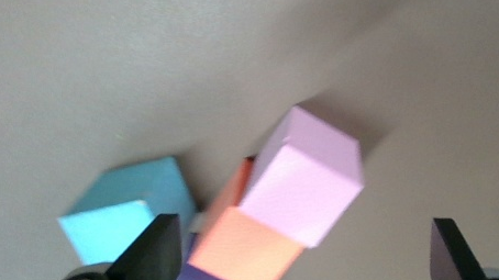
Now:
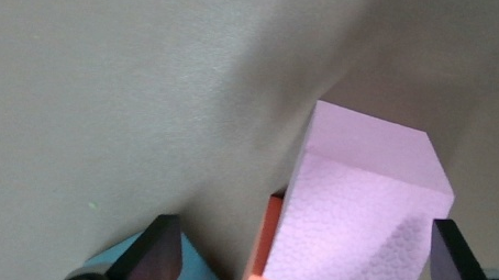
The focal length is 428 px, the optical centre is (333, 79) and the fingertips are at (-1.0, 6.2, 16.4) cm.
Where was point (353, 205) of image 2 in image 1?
[303, 180]
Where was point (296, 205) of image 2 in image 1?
[269, 174]
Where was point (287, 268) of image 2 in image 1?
[254, 208]
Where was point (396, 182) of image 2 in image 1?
[331, 172]
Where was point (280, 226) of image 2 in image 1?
[255, 183]
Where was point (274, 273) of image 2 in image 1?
[245, 208]
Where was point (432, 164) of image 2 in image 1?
[355, 163]
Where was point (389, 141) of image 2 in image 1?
[333, 143]
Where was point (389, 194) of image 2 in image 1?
[325, 178]
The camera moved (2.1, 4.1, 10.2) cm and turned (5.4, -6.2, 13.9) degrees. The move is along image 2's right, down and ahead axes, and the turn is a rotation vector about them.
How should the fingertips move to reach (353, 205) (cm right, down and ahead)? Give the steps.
Match in image 1: (303, 180)
Lens distortion: small
Corrected for the turn = (303, 180) rotated by (-5.4, 6.2, -13.9) degrees = (380, 222)
Shift in x = 380 - 353 = 27 px
Pixels from centre = 380 - 333 = 47 px
Depth = (focal length · move right - pixels from centre · move ahead) / shift = (428 · 2.1 - 47 · 10.2) / 27 = (898.8 - 479.4) / 27 = 419.4 / 27 = 15.5 cm
Right of the camera = (x - centre x) · depth / focal length = (353 - 333) · 15.5 / 428 = 0.7 cm
Down from the camera = (y - centre y) · depth / focal length = (205 - 79) · 15.5 / 428 = 4.6 cm
Offset = (right, down, depth) - fingertips = (0.7, 4.6, 15.5) - (-1.0, 6.2, 16.4) = (1.7, -1.6, -0.9) cm
Between the fingers? maybe
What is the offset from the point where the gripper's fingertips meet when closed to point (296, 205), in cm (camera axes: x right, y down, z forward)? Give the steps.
Match in image 1: (269, 174)
Lens distortion: small
Corrected for the turn = (269, 174) rotated by (-5.4, 6.2, -13.9) degrees = (344, 223)
Shift in x = 344 - 296 = 48 px
Pixels from centre = 344 - 333 = 11 px
Depth = (focal length · move right - pixels from centre · move ahead) / shift = (428 · 2.1 - 11 · 10.2) / 48 = (898.8 - 112.2) / 48 = 786.6 / 48 = 16.4 cm
Right of the camera = (x - centre x) · depth / focal length = (296 - 333) · 16.4 / 428 = -1.4 cm
Down from the camera = (y - centre y) · depth / focal length = (205 - 79) · 16.4 / 428 = 4.8 cm
Offset = (right, down, depth) - fingertips = (-1.4, 4.8, 16.4) - (-1.0, 6.2, 16.4) = (-0.4, -1.4, 0.0) cm
Between the fingers? maybe
